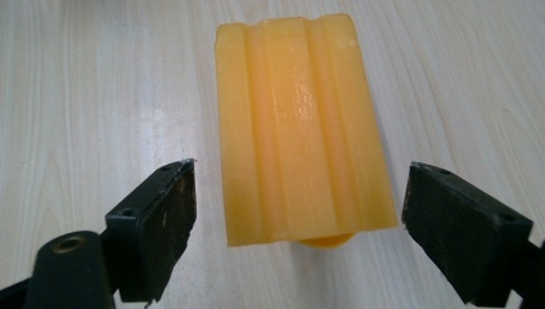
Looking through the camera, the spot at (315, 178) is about 0.120 m away.
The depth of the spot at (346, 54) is 0.133 m.
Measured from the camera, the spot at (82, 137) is 0.218 m away.
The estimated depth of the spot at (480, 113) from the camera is 0.215 m.
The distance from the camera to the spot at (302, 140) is 0.124 m.
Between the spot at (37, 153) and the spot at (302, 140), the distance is 0.216 m.
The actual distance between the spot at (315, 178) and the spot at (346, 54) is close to 0.062 m.
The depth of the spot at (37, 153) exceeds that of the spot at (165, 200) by 0.142 m.
